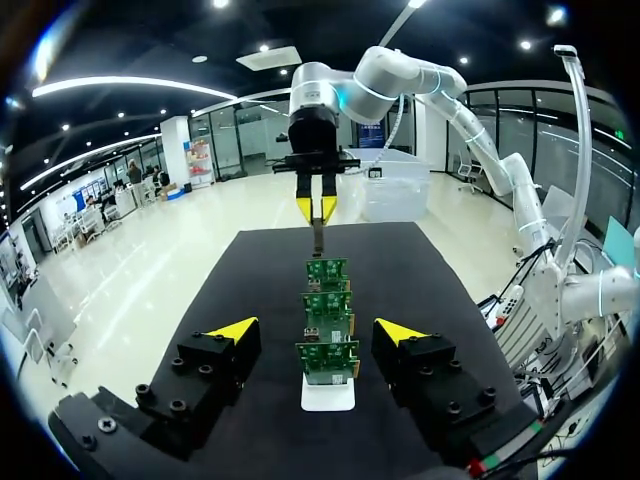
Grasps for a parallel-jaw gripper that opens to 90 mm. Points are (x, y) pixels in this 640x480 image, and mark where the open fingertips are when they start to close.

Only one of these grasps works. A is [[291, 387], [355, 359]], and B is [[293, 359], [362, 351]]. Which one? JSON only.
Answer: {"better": "B", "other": "finger_hits_object"}

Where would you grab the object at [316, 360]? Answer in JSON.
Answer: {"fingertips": [[289, 357], [365, 347]]}

